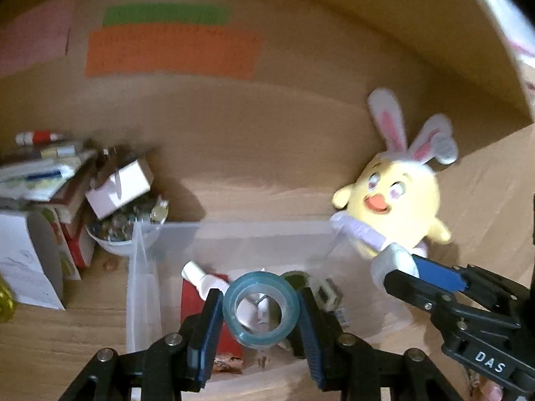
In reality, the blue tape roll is 1.5 inches wide.
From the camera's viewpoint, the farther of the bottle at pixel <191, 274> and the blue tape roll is the bottle.
